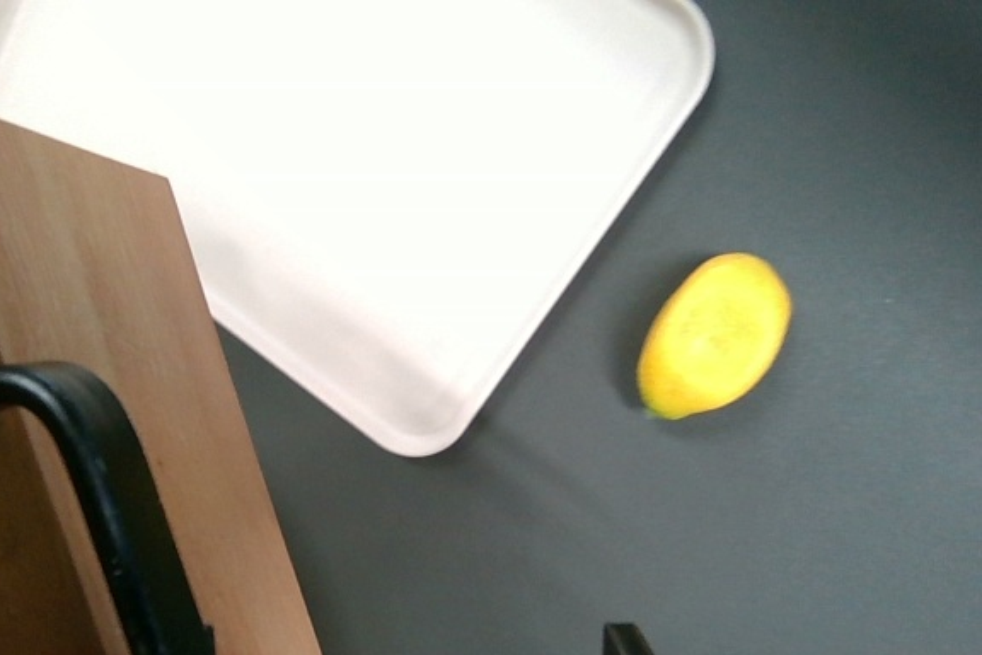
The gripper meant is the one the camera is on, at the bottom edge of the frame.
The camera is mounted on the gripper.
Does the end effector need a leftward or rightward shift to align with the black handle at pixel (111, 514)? left
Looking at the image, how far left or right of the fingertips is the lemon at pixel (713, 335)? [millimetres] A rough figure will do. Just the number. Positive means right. 133
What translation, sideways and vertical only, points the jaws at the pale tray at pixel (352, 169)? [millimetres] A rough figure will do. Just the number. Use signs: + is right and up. [-43, 158]
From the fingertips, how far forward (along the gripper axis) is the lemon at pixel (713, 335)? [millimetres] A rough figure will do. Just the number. 158
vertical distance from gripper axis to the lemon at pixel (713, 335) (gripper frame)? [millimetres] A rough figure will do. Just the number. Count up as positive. 68
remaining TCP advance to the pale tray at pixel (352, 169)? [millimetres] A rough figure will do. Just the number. 230
